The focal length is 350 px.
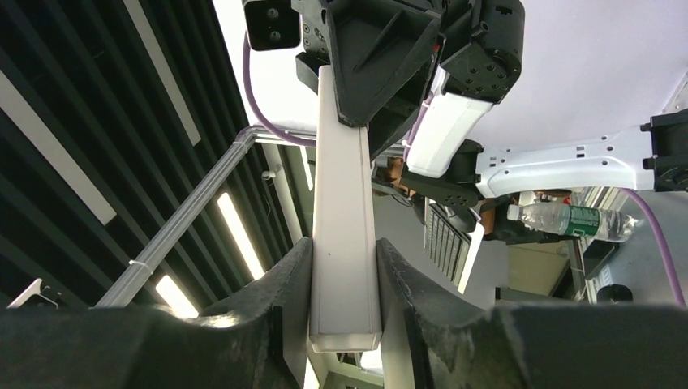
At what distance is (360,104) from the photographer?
0.573 ft

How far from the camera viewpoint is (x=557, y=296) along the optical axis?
11.447 feet

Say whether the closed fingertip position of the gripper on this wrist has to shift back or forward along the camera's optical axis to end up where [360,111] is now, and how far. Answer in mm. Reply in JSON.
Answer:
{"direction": "forward", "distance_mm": 23}

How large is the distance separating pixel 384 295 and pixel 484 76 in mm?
283

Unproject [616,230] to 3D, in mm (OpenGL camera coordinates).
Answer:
(542, -65, -699)

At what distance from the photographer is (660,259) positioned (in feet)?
1.943

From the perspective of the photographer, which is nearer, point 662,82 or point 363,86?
point 363,86

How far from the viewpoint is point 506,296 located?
2271mm

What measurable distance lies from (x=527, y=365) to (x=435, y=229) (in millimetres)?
934

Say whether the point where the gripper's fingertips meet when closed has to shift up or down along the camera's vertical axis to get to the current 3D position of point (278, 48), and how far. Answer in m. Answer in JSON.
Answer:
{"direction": "up", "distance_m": 0.141}

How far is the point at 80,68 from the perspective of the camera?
168.0 centimetres

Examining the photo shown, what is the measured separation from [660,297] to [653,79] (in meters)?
0.380

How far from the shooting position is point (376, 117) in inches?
8.93

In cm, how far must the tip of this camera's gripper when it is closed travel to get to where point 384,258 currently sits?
3.9

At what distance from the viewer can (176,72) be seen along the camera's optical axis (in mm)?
2205

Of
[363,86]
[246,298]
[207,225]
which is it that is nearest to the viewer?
[246,298]

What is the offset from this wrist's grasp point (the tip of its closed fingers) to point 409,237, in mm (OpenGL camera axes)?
(470, -274, -2516)

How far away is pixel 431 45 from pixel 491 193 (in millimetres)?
358

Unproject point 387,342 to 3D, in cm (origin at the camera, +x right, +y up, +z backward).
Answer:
(1.0, -3.8, -9.2)

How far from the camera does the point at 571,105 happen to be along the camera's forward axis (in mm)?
691

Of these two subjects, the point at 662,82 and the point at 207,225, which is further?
the point at 207,225

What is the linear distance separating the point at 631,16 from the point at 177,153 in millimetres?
2411

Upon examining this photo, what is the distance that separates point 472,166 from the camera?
0.507m

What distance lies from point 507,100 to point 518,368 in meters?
0.790

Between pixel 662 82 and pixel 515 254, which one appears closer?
pixel 662 82

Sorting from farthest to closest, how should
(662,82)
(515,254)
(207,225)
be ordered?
(515,254)
(207,225)
(662,82)

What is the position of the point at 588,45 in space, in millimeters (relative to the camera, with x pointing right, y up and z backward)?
(423, 268, -609)
